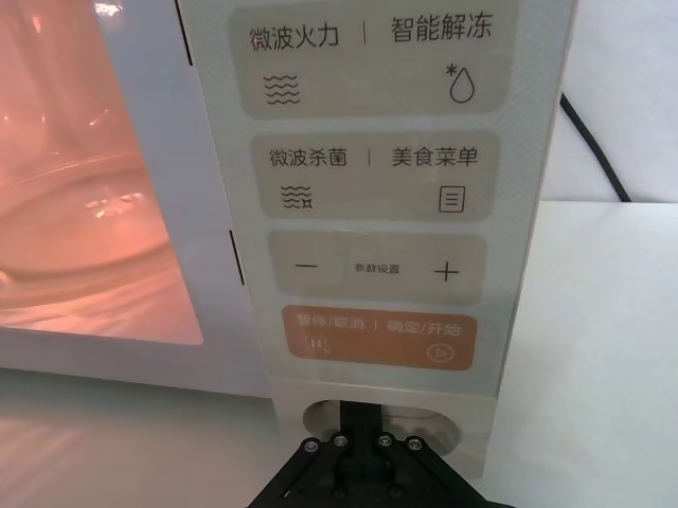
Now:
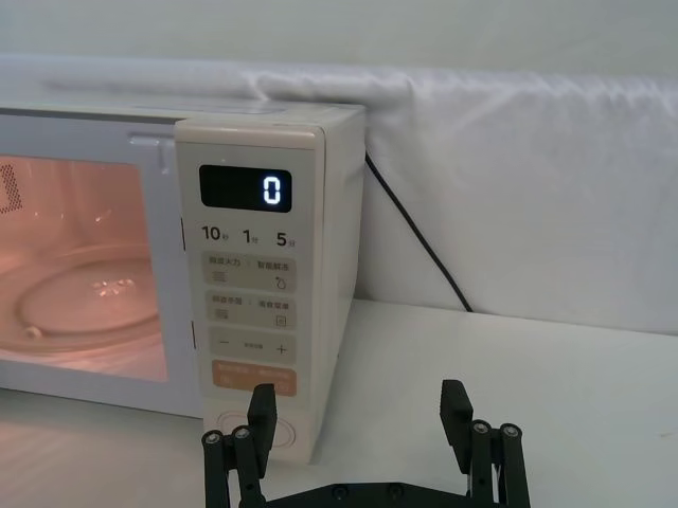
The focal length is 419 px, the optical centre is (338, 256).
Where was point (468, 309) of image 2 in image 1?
[624, 198]
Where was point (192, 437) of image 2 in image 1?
[258, 427]
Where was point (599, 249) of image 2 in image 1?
out of view
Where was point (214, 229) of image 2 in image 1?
out of view
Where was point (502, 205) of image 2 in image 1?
out of view
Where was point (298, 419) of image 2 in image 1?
[468, 410]
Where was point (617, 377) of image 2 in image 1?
out of view
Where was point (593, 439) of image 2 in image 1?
out of view
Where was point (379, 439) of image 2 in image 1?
[572, 413]
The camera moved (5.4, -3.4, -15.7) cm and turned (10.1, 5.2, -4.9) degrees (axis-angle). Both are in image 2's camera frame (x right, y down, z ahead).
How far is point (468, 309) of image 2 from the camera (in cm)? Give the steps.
In image 1: (624, 198)
Lens distortion: small
Without the rotation = (624, 198) rotated by (-10.1, -5.2, 4.9) degrees = (571, 295)
Disparity in x = 571 - 468 = 103 px
Pixels from centre = 571 - 338 = 233 px
Depth = (focal length * move right - pixels from centre * move ahead) / disparity = (419 * 5.4 - 233 * (-15.7)) / 103 = (2262.6 - (-3658.1)) / 103 = 5920.7 / 103 = 57.5 cm
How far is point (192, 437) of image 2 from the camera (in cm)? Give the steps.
In image 1: (258, 427)
Lens distortion: small
Without the rotation = (258, 427) rotated by (-10.1, -5.2, 4.9) degrees = (188, 516)
Disparity in y = 516 - 437 = 79 px
Pixels from centre = 516 - 256 = 260 px
Depth = (focal length * move down - pixels from centre * move ahead) / disparity = (419 * (-3.4) - 260 * (-15.7)) / 79 = (-1424.6 - (-4082)) / 79 = 2657.4 / 79 = 33.6 cm
